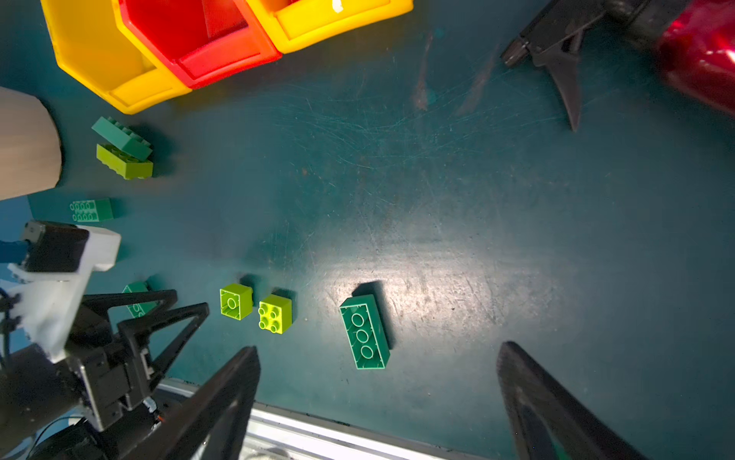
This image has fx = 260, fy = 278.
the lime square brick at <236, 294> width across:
4.0 centimetres
